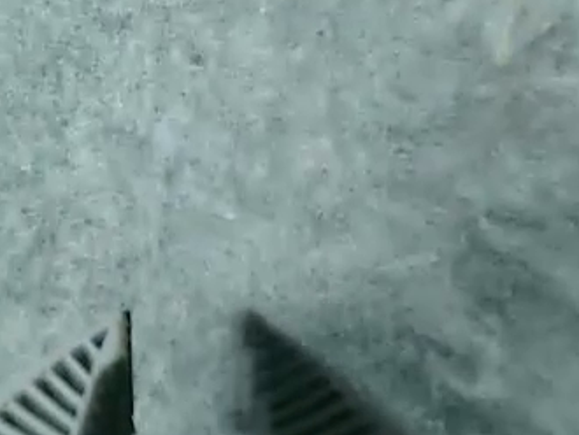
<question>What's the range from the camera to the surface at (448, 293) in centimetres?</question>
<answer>17.3 cm.</answer>
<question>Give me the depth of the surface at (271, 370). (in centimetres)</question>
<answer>10.6 cm.</answer>
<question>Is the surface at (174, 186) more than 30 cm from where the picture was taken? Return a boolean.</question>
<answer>False</answer>
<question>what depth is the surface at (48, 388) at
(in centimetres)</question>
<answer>10.3 cm.</answer>
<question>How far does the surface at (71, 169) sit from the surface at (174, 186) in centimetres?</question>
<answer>2.5 cm.</answer>
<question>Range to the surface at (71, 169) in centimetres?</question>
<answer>18.1 cm.</answer>
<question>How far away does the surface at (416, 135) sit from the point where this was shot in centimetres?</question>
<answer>18.4 cm.</answer>
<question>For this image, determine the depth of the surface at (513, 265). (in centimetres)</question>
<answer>17.5 cm.</answer>
